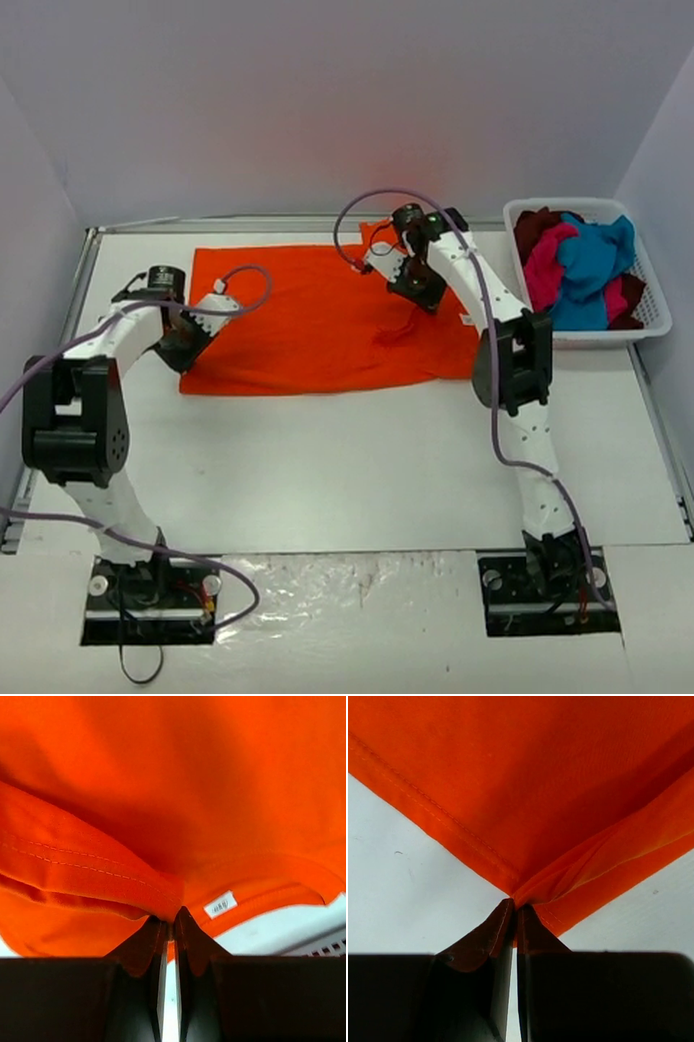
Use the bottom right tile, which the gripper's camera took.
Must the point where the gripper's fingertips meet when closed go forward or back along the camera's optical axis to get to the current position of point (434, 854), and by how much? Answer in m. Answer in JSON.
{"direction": "forward", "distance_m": 0.029}

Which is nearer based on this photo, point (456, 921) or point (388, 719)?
point (388, 719)

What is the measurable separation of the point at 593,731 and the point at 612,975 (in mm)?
122

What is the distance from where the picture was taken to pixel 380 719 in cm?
14.1

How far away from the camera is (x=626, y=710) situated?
119mm

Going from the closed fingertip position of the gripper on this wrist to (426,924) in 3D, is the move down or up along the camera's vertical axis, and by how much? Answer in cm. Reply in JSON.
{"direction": "down", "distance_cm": 2.3}

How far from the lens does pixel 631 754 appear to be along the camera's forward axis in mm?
128

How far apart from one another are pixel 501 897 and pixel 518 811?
0.203 feet

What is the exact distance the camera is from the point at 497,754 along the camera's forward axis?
0.139 metres

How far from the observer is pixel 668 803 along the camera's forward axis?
130 millimetres

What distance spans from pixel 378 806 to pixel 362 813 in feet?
0.041

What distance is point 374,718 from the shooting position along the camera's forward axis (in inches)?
5.57

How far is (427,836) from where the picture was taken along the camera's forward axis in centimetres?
17.2

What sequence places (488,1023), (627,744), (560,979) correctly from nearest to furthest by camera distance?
(560,979), (488,1023), (627,744)

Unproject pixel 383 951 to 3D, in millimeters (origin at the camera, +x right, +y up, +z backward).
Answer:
(-116, -70, -238)

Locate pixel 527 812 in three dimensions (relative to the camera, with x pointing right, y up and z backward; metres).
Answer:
(0.004, 0.030, -0.151)

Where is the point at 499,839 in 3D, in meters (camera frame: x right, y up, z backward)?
(-0.013, 0.017, -0.163)

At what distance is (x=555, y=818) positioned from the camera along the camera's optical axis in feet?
0.491

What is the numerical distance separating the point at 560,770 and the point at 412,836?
9.7 cm

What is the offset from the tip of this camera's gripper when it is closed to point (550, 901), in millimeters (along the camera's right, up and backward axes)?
(18, 2, -2)

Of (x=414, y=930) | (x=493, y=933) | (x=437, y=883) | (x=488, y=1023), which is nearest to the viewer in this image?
(x=488, y=1023)

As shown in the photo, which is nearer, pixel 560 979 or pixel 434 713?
pixel 560 979

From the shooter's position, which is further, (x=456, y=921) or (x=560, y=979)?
(x=456, y=921)

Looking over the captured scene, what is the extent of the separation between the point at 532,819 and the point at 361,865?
124mm

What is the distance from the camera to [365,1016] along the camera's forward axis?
3.0 centimetres

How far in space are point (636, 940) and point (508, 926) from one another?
0.391 ft

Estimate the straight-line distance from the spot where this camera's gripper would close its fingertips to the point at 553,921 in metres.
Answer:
0.036
